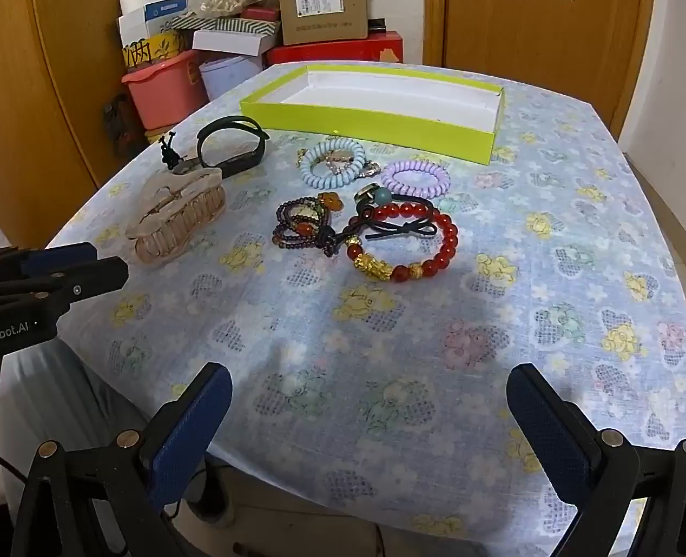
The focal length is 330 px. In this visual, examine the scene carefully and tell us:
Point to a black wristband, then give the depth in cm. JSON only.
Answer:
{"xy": [231, 143], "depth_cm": 32.7}

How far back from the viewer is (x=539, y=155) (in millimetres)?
276

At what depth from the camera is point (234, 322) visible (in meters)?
0.182

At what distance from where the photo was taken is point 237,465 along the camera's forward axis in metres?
0.131

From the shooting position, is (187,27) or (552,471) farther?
(187,27)

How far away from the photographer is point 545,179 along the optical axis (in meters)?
0.248

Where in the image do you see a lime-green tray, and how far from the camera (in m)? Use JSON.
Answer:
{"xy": [369, 119], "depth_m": 0.282}

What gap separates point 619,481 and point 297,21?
1.043 metres

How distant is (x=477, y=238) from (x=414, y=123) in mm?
127

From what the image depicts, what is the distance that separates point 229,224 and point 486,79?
46.3 cm

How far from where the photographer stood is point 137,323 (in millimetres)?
185

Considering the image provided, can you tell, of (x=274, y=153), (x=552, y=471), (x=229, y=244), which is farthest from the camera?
(x=274, y=153)

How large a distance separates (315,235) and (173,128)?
0.338m

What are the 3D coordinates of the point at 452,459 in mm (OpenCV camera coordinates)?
(46, 80, 125)

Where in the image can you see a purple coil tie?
(415, 179)

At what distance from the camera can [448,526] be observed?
105 millimetres

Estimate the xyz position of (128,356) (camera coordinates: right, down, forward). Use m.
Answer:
(-0.132, 0.047, 0.169)

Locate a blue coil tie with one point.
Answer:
[332, 162]

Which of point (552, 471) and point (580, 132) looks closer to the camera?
point (552, 471)

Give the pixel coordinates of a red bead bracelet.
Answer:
(407,240)

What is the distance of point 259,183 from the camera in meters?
0.267

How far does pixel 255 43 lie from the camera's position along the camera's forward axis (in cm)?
69.5
